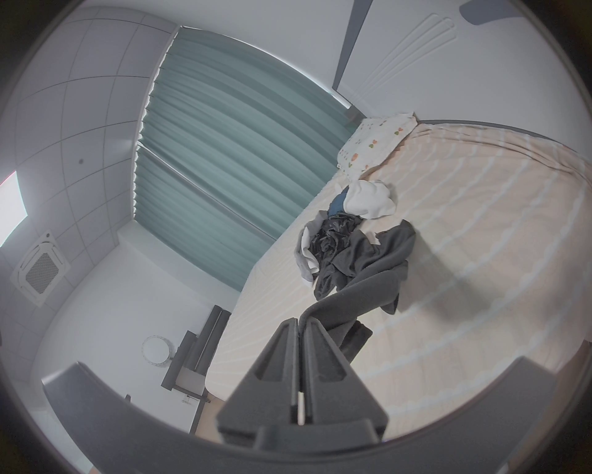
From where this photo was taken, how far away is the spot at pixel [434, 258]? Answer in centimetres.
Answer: 24.7 cm
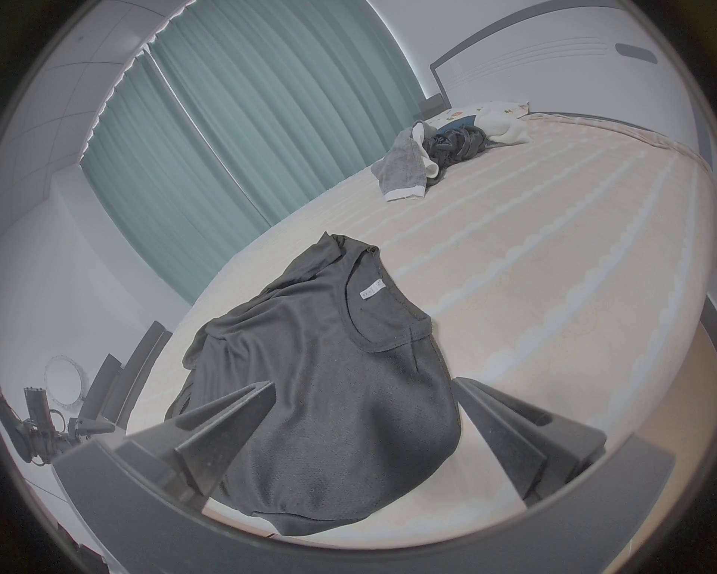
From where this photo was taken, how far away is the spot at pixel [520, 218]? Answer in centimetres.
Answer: 18.8 cm
